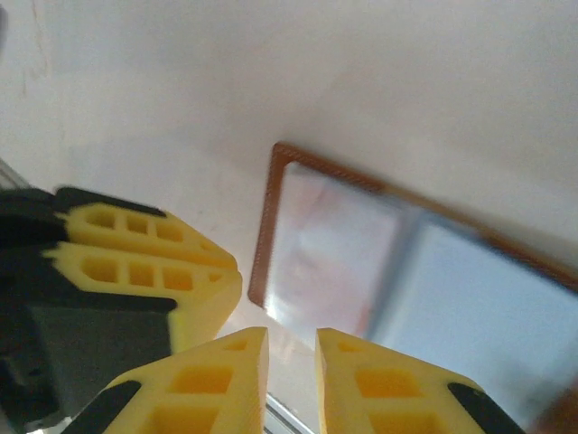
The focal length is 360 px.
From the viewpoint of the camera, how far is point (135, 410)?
0.056 m

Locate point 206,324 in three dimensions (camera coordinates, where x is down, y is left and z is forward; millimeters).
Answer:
(36, 27, 119)

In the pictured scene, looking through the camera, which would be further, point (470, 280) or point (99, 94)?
point (99, 94)

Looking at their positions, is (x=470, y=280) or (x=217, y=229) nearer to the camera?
(x=470, y=280)

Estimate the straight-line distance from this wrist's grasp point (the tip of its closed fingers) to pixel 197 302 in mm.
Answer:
35

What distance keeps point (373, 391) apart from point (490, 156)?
3.74 inches

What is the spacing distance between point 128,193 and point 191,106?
0.116m

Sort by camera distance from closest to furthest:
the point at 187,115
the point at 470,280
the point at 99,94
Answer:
1. the point at 470,280
2. the point at 187,115
3. the point at 99,94

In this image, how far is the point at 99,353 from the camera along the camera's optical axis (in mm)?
101

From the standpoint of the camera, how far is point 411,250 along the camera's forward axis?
14.6cm

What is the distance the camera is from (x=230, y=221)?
0.221 meters

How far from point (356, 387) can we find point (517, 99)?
106 mm

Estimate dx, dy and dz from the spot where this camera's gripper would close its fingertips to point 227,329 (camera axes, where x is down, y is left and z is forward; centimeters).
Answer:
(5.2, 4.7, 17.5)

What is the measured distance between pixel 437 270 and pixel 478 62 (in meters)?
0.076

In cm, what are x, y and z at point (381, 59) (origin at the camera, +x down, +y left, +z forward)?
(-6.0, -3.6, 13.5)

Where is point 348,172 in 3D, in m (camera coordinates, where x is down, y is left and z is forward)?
(-0.020, -0.027, 0.160)

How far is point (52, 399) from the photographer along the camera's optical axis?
0.378ft

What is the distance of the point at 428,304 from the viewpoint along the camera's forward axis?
14.6cm

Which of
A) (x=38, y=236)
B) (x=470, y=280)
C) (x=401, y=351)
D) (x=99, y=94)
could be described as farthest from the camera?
(x=99, y=94)

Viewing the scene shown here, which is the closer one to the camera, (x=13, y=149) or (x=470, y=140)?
(x=470, y=140)

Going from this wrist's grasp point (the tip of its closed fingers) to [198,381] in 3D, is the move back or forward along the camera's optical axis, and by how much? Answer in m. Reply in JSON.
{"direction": "back", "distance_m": 0.022}

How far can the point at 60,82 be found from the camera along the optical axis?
293 millimetres

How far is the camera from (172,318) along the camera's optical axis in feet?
0.341

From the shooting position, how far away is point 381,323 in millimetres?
165

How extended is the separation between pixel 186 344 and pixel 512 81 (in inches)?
5.28

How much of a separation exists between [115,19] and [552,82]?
23.7 centimetres

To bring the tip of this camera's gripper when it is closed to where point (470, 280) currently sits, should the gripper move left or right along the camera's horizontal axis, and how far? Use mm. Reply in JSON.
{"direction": "right", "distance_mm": 68}
